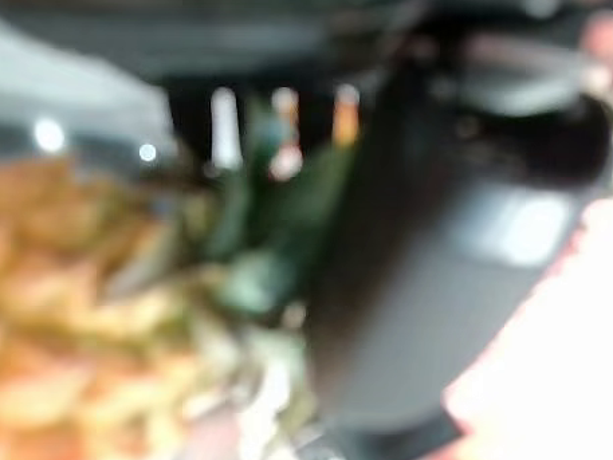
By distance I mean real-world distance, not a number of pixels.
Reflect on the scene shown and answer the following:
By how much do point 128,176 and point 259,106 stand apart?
0.134 feet

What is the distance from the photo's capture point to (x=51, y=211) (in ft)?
0.285

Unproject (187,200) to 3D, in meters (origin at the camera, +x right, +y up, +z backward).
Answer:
(-0.032, 0.008, -0.105)

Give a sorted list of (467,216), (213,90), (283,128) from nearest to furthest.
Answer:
1. (467,216)
2. (213,90)
3. (283,128)

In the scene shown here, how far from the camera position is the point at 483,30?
0.052 meters

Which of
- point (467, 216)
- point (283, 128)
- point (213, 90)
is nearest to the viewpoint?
point (467, 216)

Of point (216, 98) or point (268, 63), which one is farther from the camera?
point (216, 98)

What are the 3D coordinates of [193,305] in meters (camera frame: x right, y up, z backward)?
(-0.027, -0.018, -0.096)

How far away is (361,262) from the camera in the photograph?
6.9 cm

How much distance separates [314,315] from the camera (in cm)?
8.9

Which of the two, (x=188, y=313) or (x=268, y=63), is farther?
(x=188, y=313)

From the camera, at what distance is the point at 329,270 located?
0.260ft

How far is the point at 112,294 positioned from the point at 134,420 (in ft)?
0.093

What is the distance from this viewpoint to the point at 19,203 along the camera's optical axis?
0.279ft

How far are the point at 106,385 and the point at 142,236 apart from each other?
0.103 ft

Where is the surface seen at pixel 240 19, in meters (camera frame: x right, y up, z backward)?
(-0.009, 0.028, -0.052)

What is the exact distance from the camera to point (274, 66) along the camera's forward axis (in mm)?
65

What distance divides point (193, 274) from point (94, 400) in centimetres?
3.2

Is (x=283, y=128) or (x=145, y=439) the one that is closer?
(x=145, y=439)

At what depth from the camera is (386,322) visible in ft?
0.231

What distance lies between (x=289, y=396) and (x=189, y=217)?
65 mm

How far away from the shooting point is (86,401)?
0.255 feet
